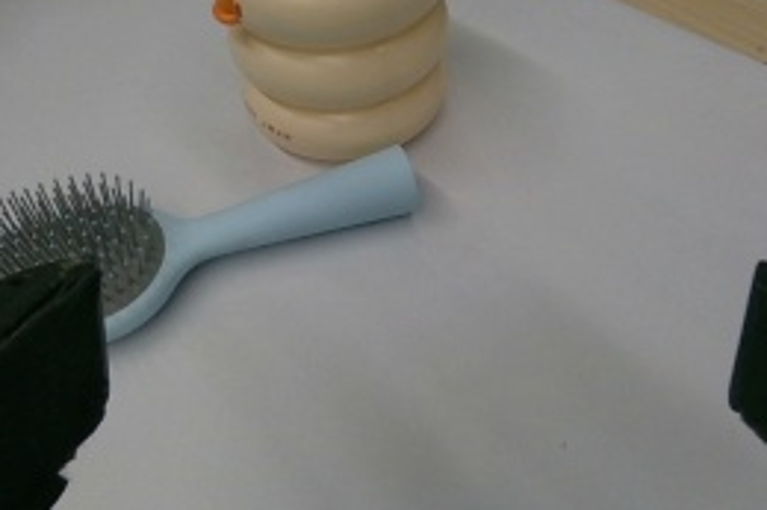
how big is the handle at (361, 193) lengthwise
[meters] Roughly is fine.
0.10 meters
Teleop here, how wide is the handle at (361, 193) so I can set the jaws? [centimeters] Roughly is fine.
2 centimeters
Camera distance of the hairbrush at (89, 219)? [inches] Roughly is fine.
11 inches
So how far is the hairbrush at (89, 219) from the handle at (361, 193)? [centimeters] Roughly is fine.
12 centimeters
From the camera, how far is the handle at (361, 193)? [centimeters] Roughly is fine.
27 centimeters
